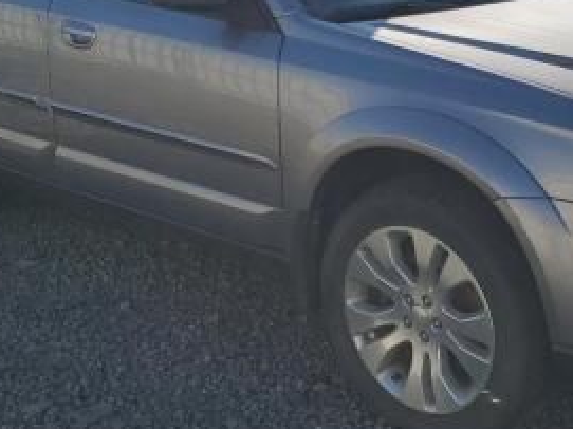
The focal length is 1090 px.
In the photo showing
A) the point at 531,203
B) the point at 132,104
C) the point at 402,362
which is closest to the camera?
the point at 531,203

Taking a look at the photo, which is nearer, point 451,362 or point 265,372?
point 451,362

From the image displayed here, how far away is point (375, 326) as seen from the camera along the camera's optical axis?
3.22 m

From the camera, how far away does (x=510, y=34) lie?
3.17m

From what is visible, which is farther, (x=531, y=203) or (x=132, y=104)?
(x=132, y=104)

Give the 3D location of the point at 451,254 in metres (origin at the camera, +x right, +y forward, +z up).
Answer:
(0.45, 2.93, -0.11)

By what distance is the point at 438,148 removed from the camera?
9.40ft

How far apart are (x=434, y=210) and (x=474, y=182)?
15 cm

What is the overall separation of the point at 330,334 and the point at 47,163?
1561 millimetres

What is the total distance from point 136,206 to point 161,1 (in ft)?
2.88

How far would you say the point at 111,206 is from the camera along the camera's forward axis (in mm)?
4109

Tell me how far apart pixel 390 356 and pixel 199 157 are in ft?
3.13

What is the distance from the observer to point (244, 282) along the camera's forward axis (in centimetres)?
440

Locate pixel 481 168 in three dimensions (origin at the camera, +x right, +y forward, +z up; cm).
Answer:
(51, 279, 12)

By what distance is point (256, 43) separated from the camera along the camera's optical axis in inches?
134

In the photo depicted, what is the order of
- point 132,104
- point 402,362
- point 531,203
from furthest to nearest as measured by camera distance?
point 132,104, point 402,362, point 531,203

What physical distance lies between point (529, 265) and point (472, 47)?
0.68 metres

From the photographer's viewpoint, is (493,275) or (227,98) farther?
(227,98)

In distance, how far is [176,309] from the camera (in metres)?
4.18

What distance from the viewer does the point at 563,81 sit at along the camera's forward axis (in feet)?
9.21

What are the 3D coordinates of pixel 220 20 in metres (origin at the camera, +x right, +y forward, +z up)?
(-0.21, 3.52, 0.63)

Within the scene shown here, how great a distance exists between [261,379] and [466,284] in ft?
3.11

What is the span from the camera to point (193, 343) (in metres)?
3.89
